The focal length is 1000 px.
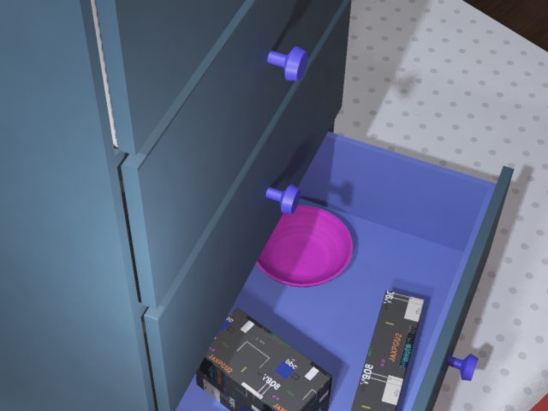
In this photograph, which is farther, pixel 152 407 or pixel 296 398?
pixel 296 398

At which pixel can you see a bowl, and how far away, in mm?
(306,248), 1183 mm

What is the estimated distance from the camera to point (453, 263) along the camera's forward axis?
1178 mm

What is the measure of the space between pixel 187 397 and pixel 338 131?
445mm

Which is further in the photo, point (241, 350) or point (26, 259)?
point (241, 350)

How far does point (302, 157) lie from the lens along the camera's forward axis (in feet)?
3.321

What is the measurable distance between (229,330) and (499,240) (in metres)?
0.382

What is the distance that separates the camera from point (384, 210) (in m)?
1.191

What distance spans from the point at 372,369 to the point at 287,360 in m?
0.096

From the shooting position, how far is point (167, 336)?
2.554 ft

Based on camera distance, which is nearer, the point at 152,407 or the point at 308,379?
the point at 152,407

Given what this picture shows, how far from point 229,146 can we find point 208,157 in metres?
0.042

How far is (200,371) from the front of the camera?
103.6 centimetres

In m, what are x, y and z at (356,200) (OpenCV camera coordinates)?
(0.099, -0.006, 1.199)

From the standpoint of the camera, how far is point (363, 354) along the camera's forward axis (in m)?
1.096

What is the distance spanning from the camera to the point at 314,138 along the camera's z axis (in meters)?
1.034

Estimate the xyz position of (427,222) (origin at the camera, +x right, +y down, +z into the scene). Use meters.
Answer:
(0.181, 0.020, 1.176)

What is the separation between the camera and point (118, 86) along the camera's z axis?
0.566 m
